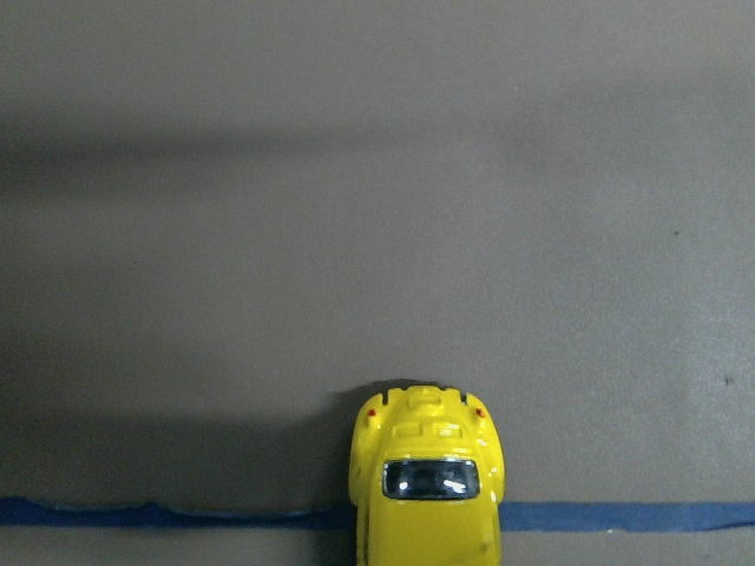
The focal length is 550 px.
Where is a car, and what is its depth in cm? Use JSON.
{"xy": [426, 460], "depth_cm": 15.2}
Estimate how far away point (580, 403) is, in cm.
18.2
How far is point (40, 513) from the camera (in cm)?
18.5
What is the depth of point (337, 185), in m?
0.185
